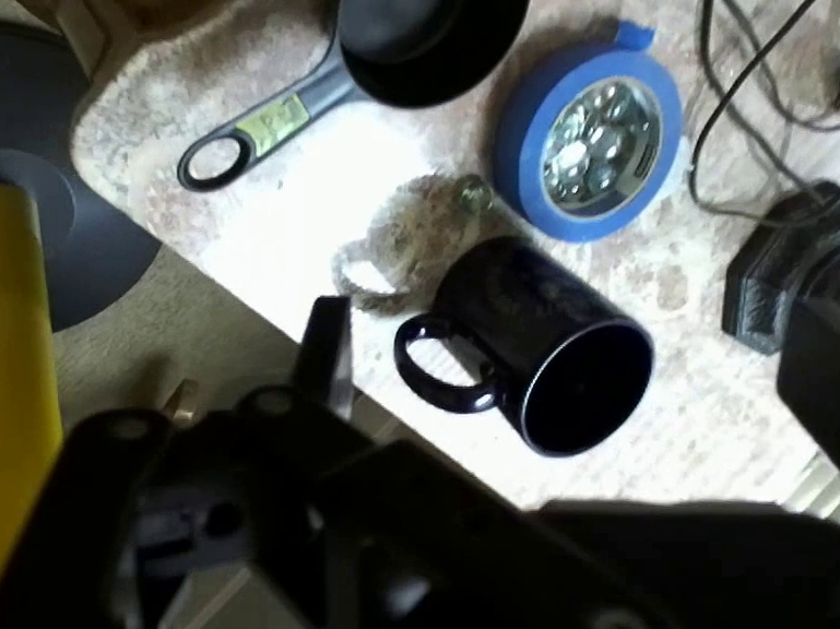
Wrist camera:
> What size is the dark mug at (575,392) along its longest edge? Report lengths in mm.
Probably 119 millimetres.
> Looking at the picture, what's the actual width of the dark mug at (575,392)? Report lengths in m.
About 0.080 metres across.
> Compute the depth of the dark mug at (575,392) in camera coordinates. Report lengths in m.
That's 0.432 metres.
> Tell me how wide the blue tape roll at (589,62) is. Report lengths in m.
It's about 0.110 metres across.
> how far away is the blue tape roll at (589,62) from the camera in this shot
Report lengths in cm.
It's about 39.7 centimetres away.
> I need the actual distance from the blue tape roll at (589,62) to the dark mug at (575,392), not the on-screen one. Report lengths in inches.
~6.8 inches
